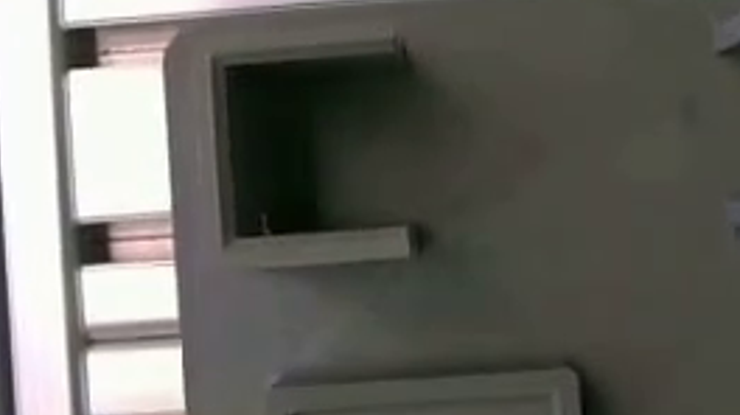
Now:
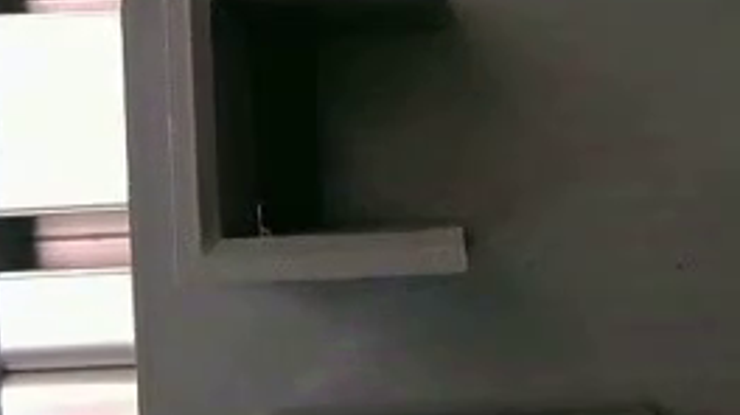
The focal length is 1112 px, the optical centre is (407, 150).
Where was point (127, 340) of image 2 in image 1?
[175, 317]
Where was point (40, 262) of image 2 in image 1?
[112, 257]
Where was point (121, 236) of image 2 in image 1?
[168, 238]
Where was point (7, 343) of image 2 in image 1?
[90, 320]
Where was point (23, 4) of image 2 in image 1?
[97, 60]
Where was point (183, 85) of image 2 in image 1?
[214, 126]
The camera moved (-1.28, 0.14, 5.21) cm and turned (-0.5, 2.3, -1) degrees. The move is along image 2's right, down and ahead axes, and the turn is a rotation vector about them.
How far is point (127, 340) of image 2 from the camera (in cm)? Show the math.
Same point in image 1: (175, 317)
Lens distortion: small
Corrected for the turn = (175, 317) rotated by (0.5, -2.3, 1) degrees = (125, 304)
Parallax in y = 304 - 340 = -36 px
Pixels from centre = 304 - 150 = 154 px
Depth = (focal length × move down - pixels from centre × move ahead) / parallax = (1112 × 0.14 - 154 × 5.21) / (-36) = (155.68 - 802.34) / (-36) = -646.66 / (-36) = 18.0 cm
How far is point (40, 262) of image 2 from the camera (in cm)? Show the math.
Same point in image 1: (112, 257)
Lens distortion: small
Corrected for the turn = (112, 257) rotated by (0.5, -2.3, 1) degrees = (62, 243)
Parallax in x = 62 - 40 = 22 px
Pixels from centre = 62 - 407 = -345 px
Depth = (focal length × move right - pixels from centre × move ahead) / parallax = (1112 × (-1.28) - (-345) × 5.21) / 22 = (-1423.36 - (-1797.45)) / 22 = 374.09 / 22 = 17.0 cm
